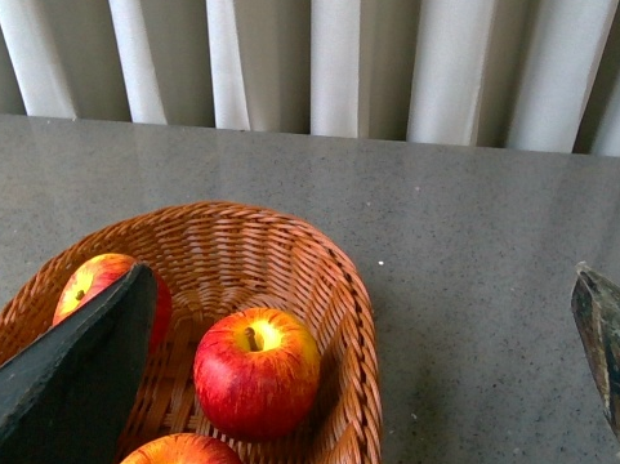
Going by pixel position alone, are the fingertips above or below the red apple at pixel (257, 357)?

The fingertips appear above the red apple at pixel (257, 357) in the photo.

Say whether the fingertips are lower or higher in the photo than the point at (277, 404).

The fingertips are higher in the photo.

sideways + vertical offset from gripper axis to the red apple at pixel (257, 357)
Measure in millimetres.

The in-plane displacement from the gripper axis to the red apple at pixel (257, 357) amounts to 39 mm to the left and 157 mm down.

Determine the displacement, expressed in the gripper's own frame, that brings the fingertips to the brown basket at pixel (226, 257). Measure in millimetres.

It's 80 mm to the left, 206 mm down and 260 mm forward in the gripper's frame.

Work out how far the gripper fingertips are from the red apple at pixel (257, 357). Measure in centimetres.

19.8 cm in a straight line.

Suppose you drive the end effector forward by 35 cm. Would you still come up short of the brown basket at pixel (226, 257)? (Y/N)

N

